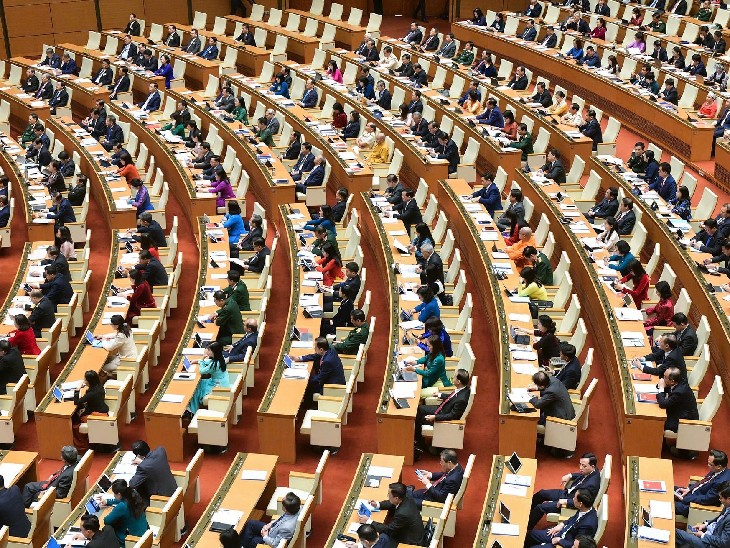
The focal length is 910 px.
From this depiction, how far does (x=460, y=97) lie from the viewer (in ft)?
64.3

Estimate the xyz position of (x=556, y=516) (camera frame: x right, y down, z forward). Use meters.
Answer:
(1.73, 2.19, 8.21)

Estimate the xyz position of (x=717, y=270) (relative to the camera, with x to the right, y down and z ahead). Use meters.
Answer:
(4.54, -0.04, 11.69)

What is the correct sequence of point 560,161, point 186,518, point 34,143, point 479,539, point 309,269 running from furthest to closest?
point 34,143 → point 560,161 → point 309,269 → point 186,518 → point 479,539

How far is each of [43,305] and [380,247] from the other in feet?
15.7

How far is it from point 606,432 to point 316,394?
10.7ft

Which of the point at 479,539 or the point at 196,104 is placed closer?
the point at 479,539

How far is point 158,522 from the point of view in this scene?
8.24 m

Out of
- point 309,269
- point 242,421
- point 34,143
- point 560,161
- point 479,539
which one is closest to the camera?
point 479,539

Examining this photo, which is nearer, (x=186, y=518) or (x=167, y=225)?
(x=186, y=518)

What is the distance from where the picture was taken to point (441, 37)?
24037mm

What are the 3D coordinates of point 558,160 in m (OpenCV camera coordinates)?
(3.26, -1.91, 15.30)

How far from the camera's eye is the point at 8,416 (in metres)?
10.1

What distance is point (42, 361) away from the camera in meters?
10.7

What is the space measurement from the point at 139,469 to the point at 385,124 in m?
10.8

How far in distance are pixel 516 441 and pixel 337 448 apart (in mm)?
1948

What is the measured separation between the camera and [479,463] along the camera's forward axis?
9695 mm

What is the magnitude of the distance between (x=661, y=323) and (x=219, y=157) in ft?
30.0

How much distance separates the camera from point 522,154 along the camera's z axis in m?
16.5

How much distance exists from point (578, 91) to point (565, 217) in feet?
25.4

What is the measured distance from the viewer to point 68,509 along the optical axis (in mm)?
8632

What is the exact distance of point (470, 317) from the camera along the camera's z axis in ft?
36.2

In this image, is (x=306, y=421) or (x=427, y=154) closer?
(x=306, y=421)
